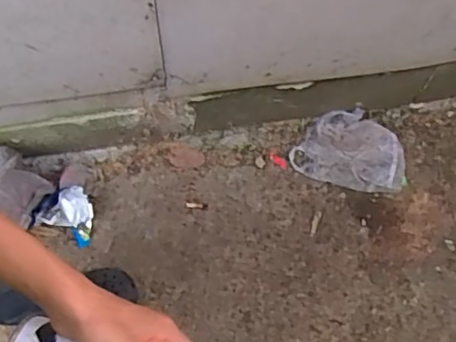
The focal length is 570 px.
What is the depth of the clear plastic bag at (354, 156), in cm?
143.3
